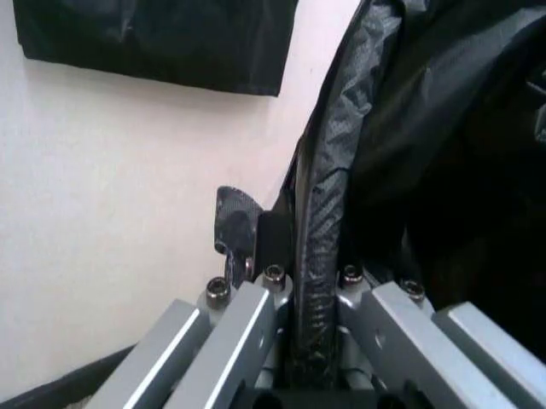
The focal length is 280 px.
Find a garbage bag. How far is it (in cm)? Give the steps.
Position in the image: (215, 44)
Edges: (23, 47), (287, 47)
Apparent size = 287 - 23 = 264 px
Physical size: about 30.1 cm
Depth = focal length * physical size / apparent size = 280 * 30.1 / 264 = 31.9 cm
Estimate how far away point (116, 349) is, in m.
0.461
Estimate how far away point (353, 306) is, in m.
0.088
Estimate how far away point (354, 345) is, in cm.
9.1
